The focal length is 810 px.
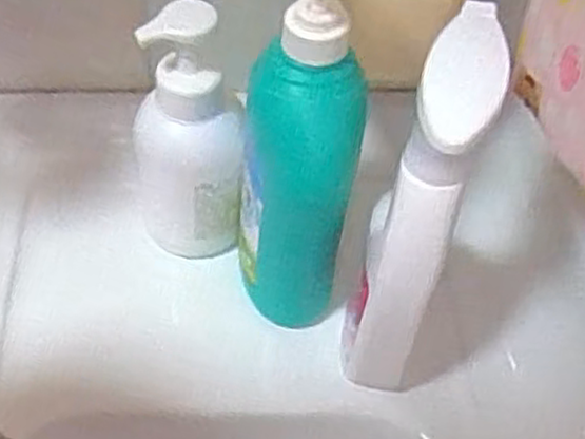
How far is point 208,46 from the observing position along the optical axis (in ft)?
2.089

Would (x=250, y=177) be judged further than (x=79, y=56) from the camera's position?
No

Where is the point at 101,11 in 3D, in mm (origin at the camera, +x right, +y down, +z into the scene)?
(-149, -163, 622)

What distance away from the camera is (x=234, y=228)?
591 millimetres

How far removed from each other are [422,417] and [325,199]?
0.525 ft

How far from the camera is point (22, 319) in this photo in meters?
0.594

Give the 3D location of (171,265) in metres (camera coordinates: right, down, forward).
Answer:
(-0.095, 0.036, 0.622)

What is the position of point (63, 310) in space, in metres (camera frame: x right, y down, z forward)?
(-0.174, 0.069, 0.600)

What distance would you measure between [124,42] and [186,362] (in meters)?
0.260

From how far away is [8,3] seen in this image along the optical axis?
610 millimetres

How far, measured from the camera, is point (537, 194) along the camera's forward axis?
0.656 meters

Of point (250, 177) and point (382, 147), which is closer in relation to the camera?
point (250, 177)

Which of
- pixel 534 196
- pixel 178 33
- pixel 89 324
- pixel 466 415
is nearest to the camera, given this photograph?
pixel 178 33

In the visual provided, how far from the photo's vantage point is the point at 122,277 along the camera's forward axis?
61.8 centimetres

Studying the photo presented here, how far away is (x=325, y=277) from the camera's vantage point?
56.0 centimetres

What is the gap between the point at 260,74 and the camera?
0.462 meters

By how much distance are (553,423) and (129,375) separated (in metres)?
0.285

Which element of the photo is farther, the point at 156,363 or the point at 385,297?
the point at 156,363

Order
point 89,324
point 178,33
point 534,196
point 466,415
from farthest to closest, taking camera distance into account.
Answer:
point 534,196
point 89,324
point 466,415
point 178,33

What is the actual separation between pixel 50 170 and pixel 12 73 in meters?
0.085

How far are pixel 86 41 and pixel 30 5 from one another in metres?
0.052

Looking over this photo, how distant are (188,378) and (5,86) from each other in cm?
28.9

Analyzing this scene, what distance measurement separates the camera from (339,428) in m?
0.548
